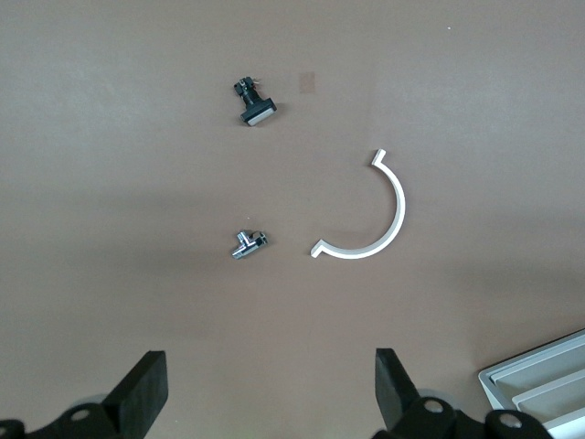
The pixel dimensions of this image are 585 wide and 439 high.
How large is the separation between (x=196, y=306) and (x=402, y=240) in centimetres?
35.9

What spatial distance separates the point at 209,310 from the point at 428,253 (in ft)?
1.229

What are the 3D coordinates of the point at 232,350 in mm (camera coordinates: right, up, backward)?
(-110, -222, -617)

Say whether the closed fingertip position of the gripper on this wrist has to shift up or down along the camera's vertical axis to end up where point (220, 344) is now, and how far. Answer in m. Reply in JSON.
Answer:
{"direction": "down", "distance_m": 0.148}

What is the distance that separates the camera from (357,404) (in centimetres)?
63.2

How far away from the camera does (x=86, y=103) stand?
0.537 metres

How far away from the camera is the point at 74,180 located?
562 mm

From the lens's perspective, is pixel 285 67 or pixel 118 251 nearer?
pixel 285 67

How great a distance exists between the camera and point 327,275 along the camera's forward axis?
22.95 inches

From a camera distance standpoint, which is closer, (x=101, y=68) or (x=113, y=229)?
(x=101, y=68)

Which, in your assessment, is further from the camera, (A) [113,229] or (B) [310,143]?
(A) [113,229]

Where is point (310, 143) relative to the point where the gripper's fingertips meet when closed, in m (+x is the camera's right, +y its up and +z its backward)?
(0.033, 0.184, -0.375)

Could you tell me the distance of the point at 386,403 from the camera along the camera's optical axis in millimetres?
133

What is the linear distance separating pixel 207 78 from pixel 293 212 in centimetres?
24.0

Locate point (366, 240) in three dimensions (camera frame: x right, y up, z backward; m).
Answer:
(0.113, -0.027, -0.568)

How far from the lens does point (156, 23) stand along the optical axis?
510mm

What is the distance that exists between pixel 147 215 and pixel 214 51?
0.894ft

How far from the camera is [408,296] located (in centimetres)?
58.6

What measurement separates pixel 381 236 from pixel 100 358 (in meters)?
0.538

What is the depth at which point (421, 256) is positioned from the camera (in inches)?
22.47

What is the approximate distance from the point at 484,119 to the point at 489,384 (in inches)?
16.86

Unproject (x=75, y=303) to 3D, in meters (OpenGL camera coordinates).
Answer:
(-0.380, -0.138, -0.607)

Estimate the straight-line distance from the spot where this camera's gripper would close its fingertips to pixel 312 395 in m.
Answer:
0.529

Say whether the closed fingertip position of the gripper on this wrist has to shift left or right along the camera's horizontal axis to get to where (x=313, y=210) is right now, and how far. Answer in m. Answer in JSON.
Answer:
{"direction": "right", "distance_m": 0.040}

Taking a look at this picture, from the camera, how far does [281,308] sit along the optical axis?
0.598 m
